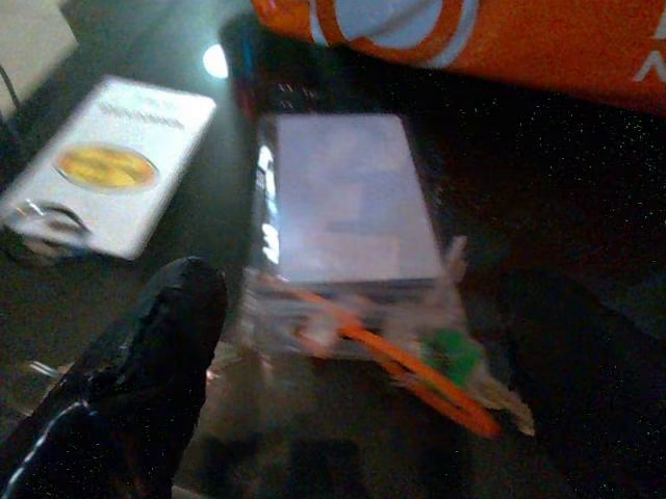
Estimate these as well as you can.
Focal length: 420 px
Is the point at <590, 410> more than 10 centimeters from where the picture was taken?
Answer: no
Is the point at <400, 259> more than 8 centimeters from where the picture was taken?
Answer: yes
Is the point at <24, 95> more than 30 centimeters from where the picture was taken?
Answer: no
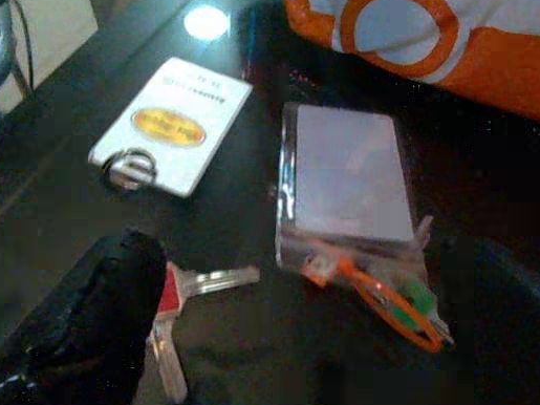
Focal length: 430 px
Is the point at <423, 237> more than 10 centimeters from where the picture was taken?
Answer: yes
Is the point at <419, 131> more than 13 centimeters from where the picture was taken?
Answer: yes
Is the point at <51, 200> more than 10 centimeters from where the picture was taken?
Answer: yes
